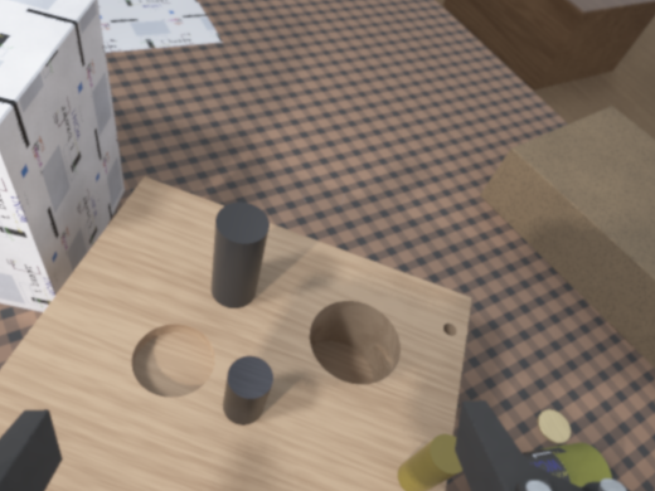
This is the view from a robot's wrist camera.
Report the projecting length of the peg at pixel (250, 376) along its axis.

1.2 in.

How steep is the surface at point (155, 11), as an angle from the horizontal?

0 degrees.

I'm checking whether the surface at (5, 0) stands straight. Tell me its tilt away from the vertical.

90 degrees.

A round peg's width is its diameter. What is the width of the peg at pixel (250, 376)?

0.7 in.

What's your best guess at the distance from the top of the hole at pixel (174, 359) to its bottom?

0.3 in.

